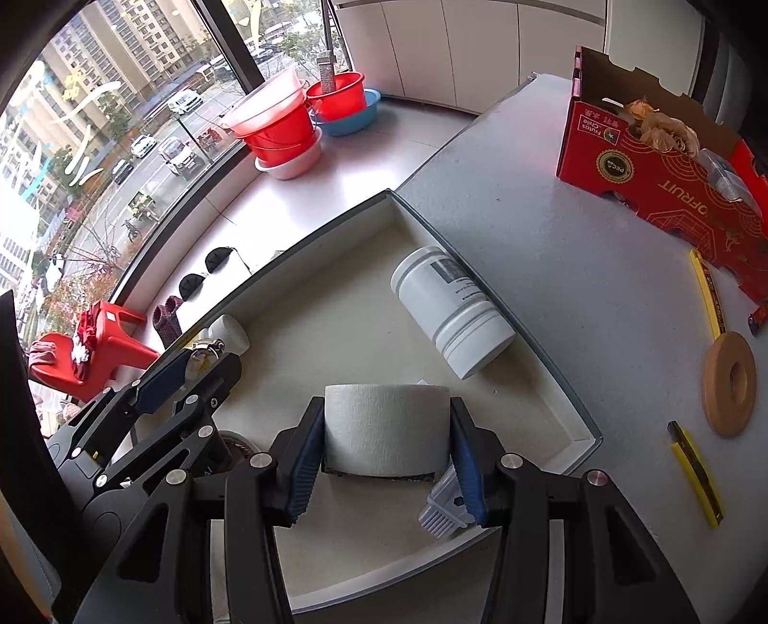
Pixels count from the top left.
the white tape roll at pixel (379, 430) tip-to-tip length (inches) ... 1.6
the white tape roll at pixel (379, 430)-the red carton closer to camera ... white tape roll
